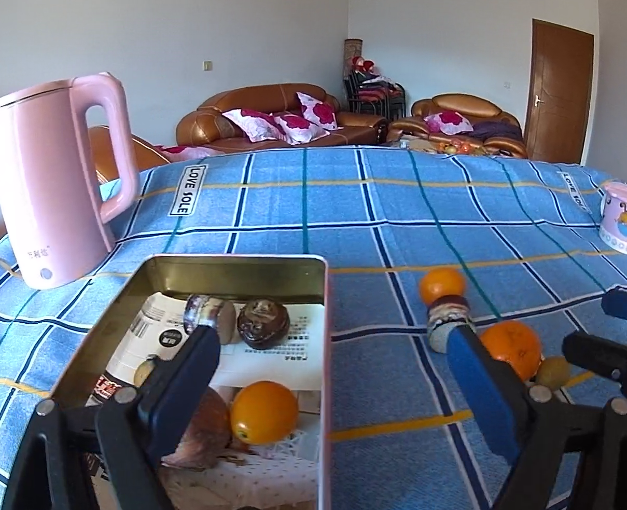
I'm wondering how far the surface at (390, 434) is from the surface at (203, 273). Roughly 18.1 cm.
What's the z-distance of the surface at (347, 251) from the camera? Approximately 31.8 cm.
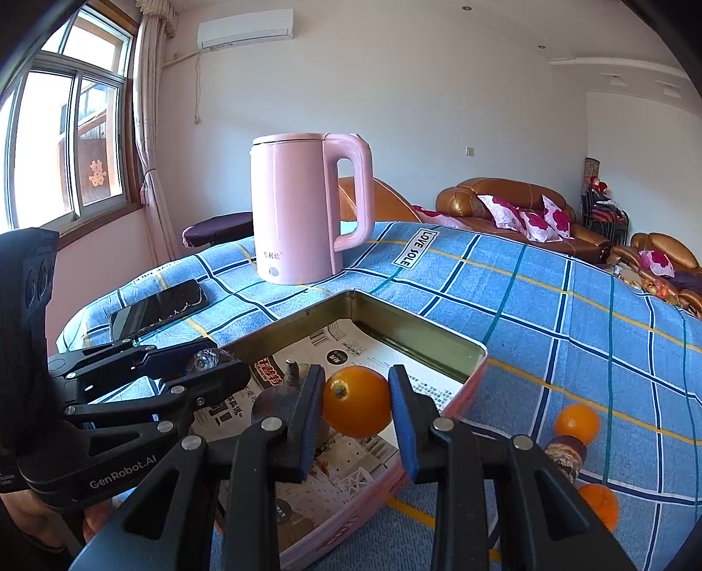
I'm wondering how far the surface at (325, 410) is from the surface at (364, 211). Roughly 29.4 cm.
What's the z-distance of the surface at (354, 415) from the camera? Approximately 10.4 cm.
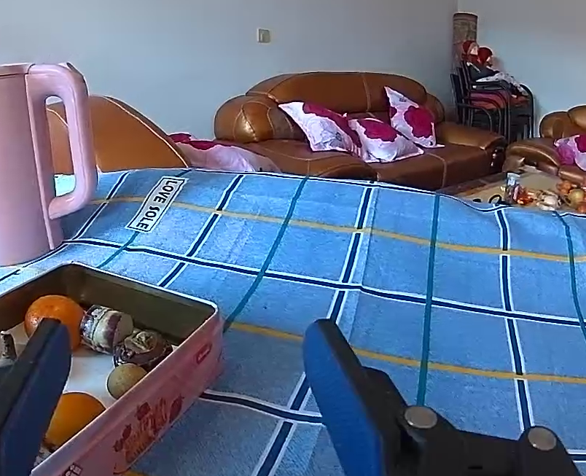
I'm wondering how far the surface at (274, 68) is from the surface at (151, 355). Roughly 285.1 cm.
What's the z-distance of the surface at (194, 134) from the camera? Approximately 263.2 cm.
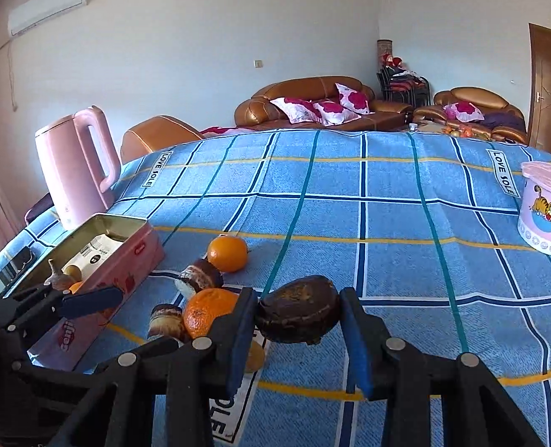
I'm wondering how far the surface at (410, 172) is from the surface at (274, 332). Roughly 31.3 cm.
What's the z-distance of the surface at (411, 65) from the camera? Approximately 311.6 cm.
